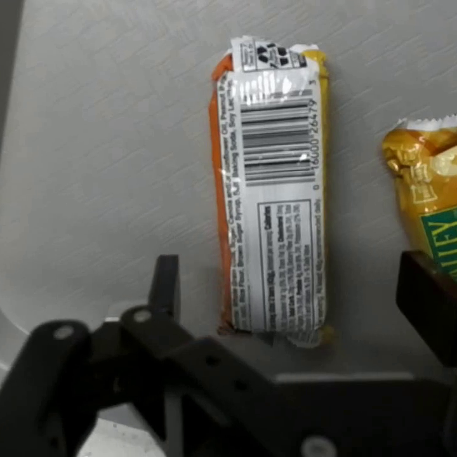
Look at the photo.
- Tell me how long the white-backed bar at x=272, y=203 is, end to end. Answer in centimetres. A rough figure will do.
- Estimated 11 centimetres.
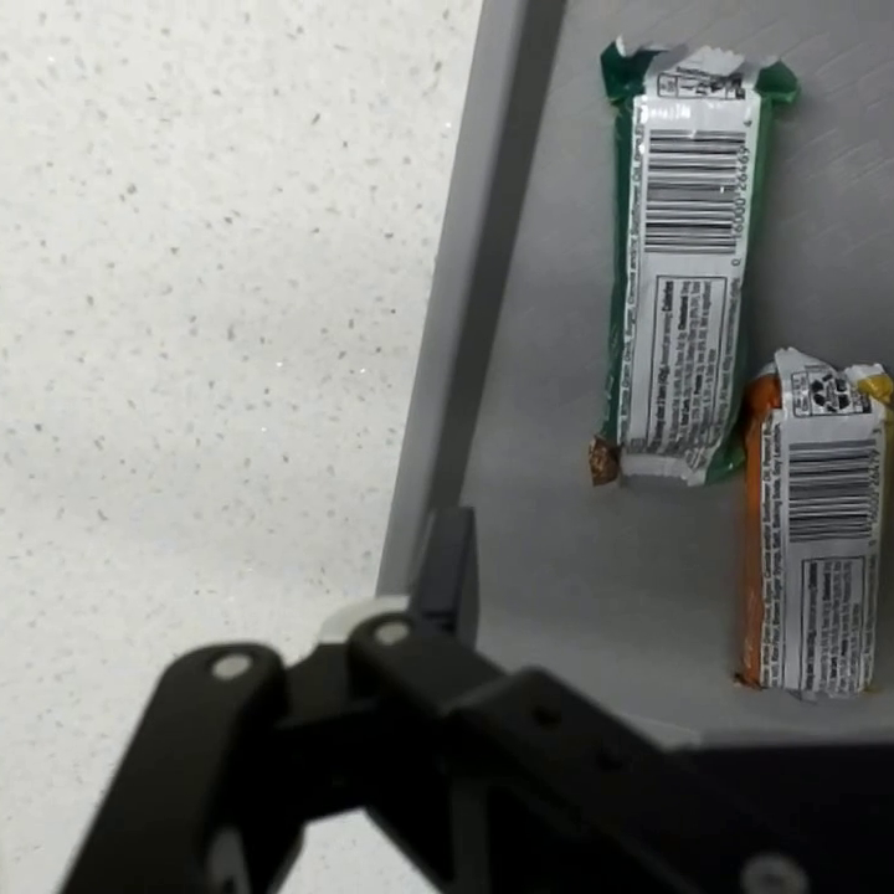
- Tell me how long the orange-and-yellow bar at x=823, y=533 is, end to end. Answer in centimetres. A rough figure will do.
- Estimated 11 centimetres.
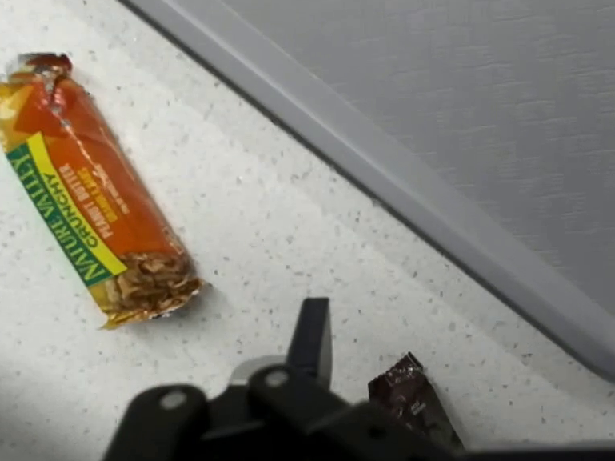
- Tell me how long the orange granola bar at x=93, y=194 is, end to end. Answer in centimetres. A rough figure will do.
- Estimated 12 centimetres.
